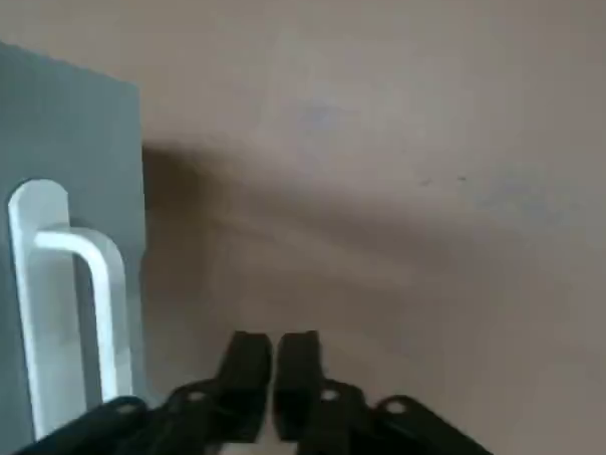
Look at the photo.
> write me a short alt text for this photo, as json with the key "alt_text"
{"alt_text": "black gripper fingers near a grey panel with a white handle, over a plain beige-brown surface"}
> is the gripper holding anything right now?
no, nothing
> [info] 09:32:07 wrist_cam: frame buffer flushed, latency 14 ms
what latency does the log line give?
14 ms
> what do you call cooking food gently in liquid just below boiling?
simmering
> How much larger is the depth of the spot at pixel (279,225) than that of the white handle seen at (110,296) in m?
0.246
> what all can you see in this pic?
there's a grey panel with a white handle, a plain beige-brown surface with a shadow on it, and black gripper fingers.
